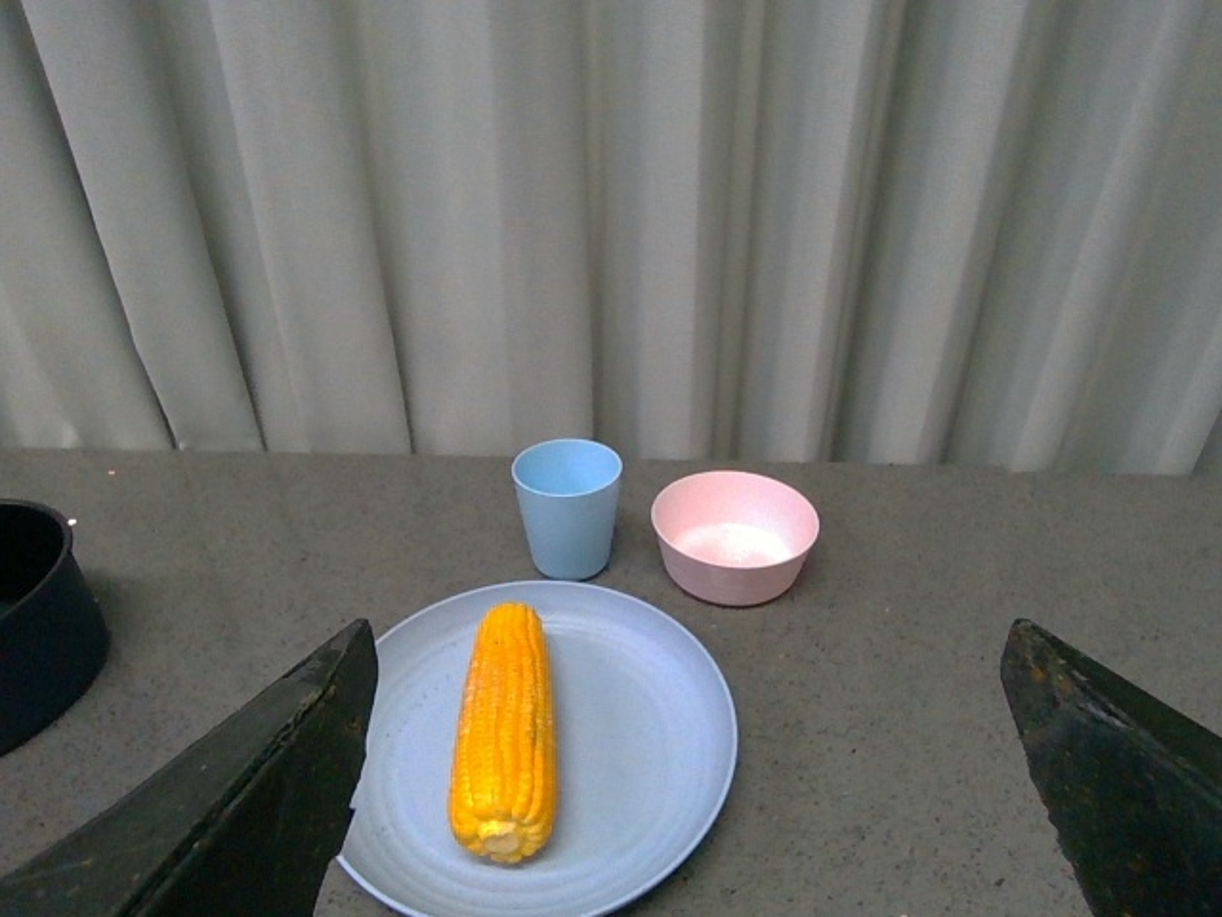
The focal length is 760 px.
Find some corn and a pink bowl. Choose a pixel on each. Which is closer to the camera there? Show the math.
Corn: pixel (503, 778), depth ≈ 35.1 cm
Pink bowl: pixel (736, 530), depth ≈ 59.3 cm
Comparison: 35.1 < 59.3
Answer: corn
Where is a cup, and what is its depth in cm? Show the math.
Position in the image: (566, 478)
Opposite edges: (520, 510), (615, 510)
Apparent span = 615 - 520 = 95 px
Physical span ≈ 6.6 cm
Distance from the camera = focal length · physical span / apparent span = 760 · 6.6 / 95 = 52.8 cm
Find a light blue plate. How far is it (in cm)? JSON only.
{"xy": [646, 726], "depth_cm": 43.1}
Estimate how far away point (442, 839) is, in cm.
37.0
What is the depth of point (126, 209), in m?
0.583
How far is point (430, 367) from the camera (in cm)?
68.2
